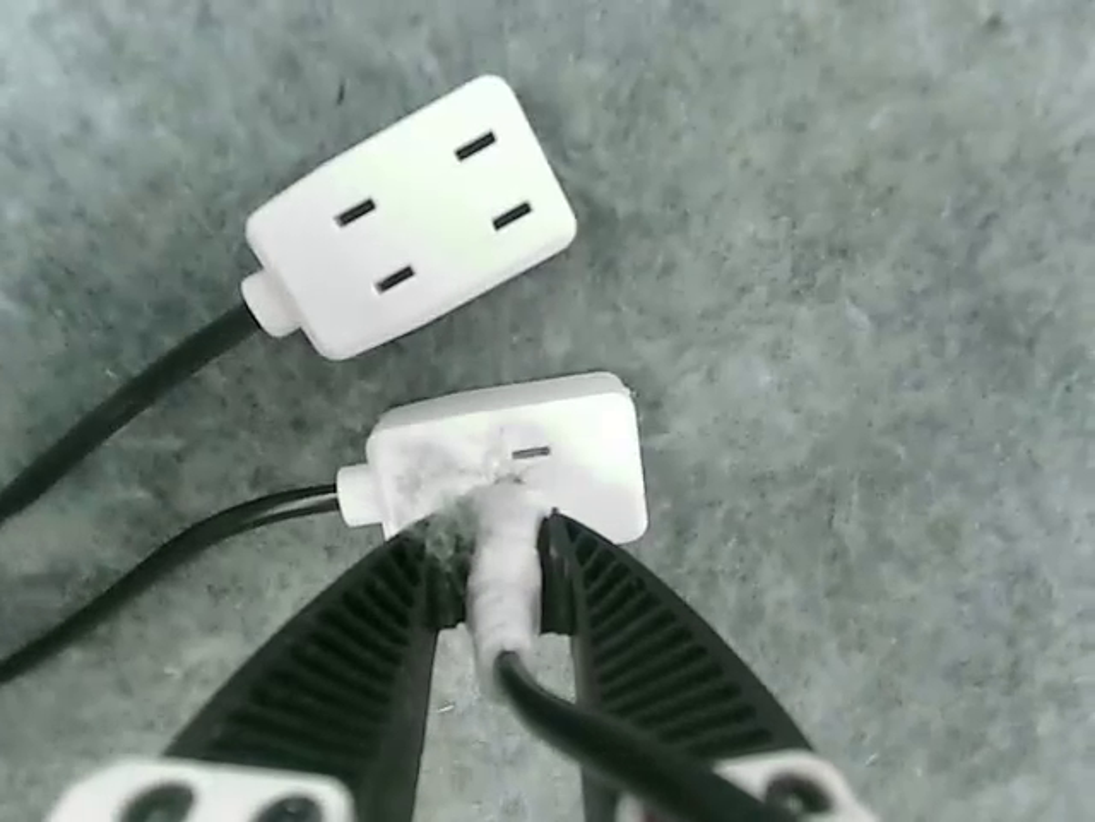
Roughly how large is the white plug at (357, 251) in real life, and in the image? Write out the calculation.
Actual size ≈ 5.7 cm
Edges: (252, 309), (541, 153)
Size in the image = √((541 - 252)² + (309 - 153)²) = 328 px
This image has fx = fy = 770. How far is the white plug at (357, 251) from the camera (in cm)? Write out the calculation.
Distance from the camera = focal length × actual size / size in the image = 770 × 5.7 / 328 = 13.4 cm
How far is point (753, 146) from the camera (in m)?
0.140
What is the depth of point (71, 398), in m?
0.151
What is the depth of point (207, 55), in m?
0.133
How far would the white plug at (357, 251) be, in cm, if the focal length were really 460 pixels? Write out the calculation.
Distance from the camera = focal length × actual size / size in the image = 460 × 5.7 / 328 = 8.0 cm
